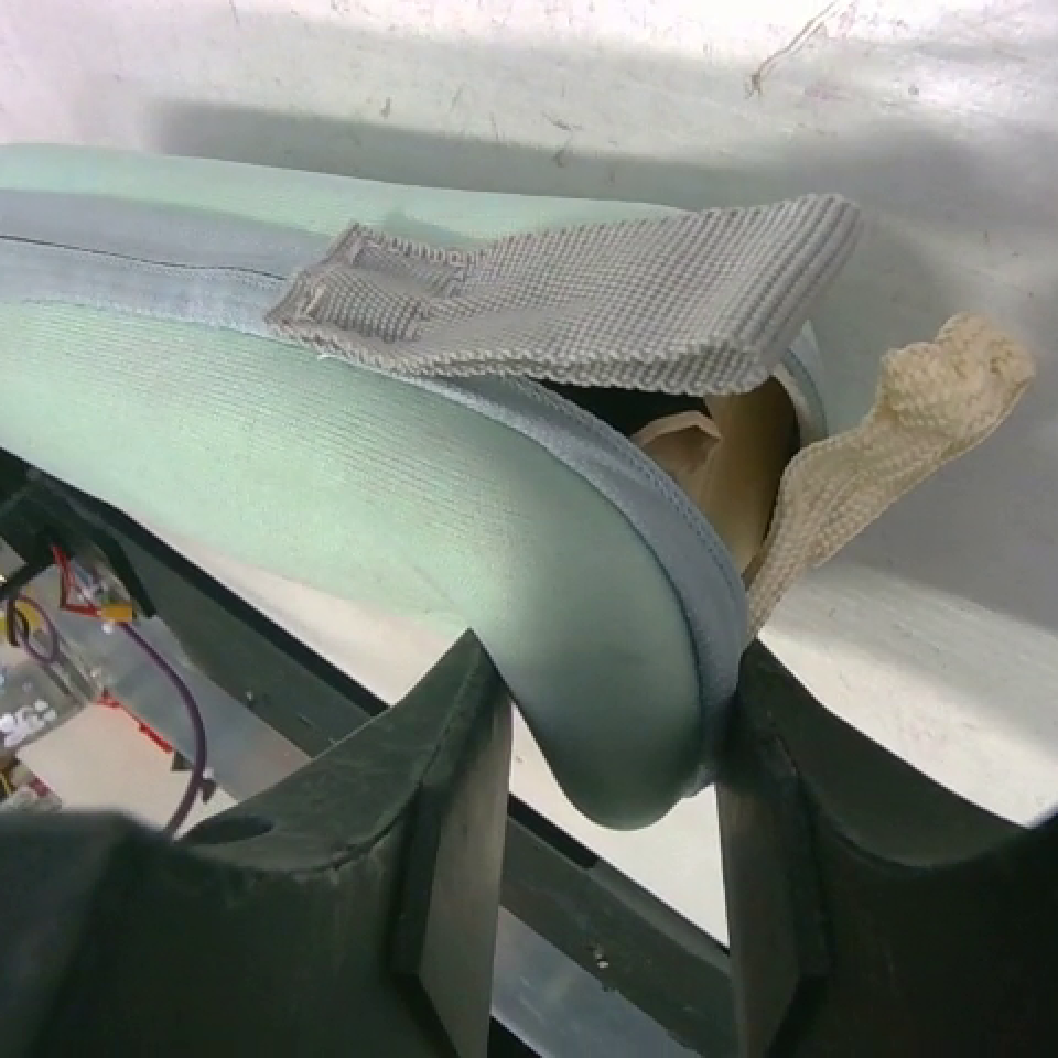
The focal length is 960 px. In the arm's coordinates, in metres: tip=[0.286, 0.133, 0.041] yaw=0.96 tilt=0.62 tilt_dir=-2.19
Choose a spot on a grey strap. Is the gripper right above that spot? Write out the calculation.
Grey strap: at (591, 298)
Where the gripper would land: (729, 513)
Offset right in the picture ≈ 0.001 m
Offset up in the picture ≈ 0.068 m
Picture right, in the arm's axes = (cos(yaw), sin(yaw)) = (cos(0.96), sin(0.96)) = (0.574, 0.819)
Picture up, in the arm's axes = (-sin(yaw), cos(yaw)) = (-0.819, 0.574)
Move = offset right × picture right + offset up × picture up = 0.001 × (0.574, 0.819) + 0.068 × (-0.819, 0.574) = (-0.055, 0.040) m
Target = tip + move = (0.286, 0.133) + (-0.055, 0.040) = (0.231, 0.173) m
Distance to move = √((-0.055)² + 0.040²) = 0.068 m
Lined up (within 0.02 m)? 0.068 ≥ 0.02, so no
